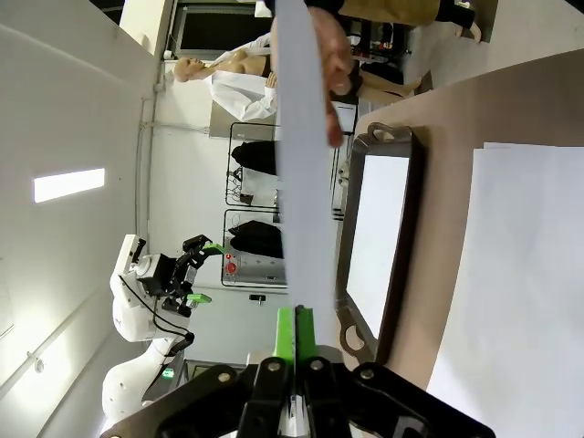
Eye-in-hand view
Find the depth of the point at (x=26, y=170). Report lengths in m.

About 1.73 m.

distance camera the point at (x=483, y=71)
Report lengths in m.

About 1.39 m.

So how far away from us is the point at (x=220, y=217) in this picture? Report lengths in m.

About 4.53 m.

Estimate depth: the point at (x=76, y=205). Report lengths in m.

About 2.52 m.

